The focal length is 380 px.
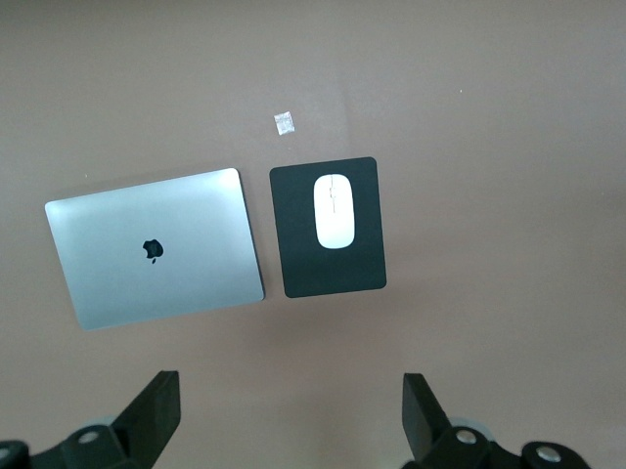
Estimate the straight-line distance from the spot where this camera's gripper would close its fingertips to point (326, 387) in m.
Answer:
0.507

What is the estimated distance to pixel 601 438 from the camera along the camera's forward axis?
64.9 centimetres

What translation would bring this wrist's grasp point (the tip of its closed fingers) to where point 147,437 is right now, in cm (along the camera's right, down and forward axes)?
(-4.5, 0.3, -4.1)

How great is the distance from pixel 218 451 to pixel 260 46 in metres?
0.665

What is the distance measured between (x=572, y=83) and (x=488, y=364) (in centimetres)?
45.4

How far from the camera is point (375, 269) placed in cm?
60.0

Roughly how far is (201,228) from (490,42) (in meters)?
0.506

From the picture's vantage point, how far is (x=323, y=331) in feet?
2.026

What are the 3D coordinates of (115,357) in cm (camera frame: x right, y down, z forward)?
(-33.3, 19.7, 62.6)

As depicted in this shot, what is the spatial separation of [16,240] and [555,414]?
93.3cm

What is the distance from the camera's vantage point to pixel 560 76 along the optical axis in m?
0.551

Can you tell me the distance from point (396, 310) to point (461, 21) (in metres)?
0.440

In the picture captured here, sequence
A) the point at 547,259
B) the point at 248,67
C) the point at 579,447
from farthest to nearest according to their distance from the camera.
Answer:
the point at 579,447 > the point at 547,259 > the point at 248,67

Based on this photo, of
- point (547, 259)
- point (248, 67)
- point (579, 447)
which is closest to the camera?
point (248, 67)

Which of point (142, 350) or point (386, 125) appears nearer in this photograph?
point (386, 125)

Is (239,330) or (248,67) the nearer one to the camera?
(248,67)

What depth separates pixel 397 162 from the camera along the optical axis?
573mm

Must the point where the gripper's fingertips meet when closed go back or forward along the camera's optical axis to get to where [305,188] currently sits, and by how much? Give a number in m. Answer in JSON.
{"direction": "forward", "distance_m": 0.414}

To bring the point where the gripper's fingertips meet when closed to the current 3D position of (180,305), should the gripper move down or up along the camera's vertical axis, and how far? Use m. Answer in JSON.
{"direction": "down", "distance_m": 0.044}

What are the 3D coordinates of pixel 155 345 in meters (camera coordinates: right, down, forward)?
(-0.266, 0.176, 0.622)

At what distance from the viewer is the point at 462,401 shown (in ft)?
2.093

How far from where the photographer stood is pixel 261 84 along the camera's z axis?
0.554 metres

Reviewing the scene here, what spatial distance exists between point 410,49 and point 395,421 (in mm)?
596

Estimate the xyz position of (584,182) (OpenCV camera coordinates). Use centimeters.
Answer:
(41.2, -8.7, 57.7)

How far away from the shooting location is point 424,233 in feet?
1.937

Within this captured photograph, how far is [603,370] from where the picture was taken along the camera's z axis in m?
0.629

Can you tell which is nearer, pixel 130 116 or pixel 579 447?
pixel 130 116
